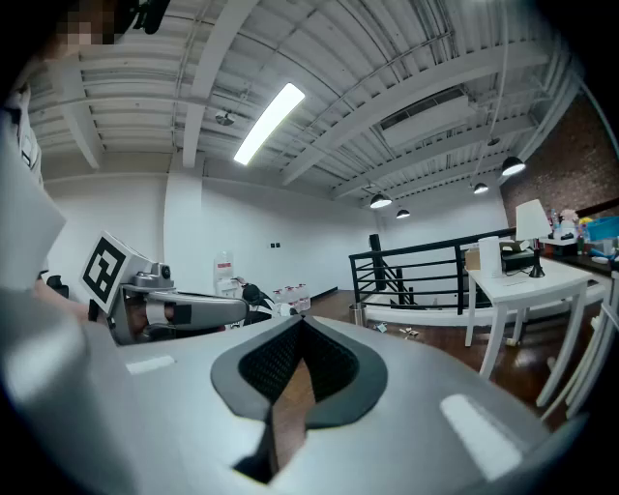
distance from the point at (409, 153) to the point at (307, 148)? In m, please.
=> 2.32 m
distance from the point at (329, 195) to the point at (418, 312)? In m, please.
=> 3.58 m
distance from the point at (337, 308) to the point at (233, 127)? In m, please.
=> 3.51 m
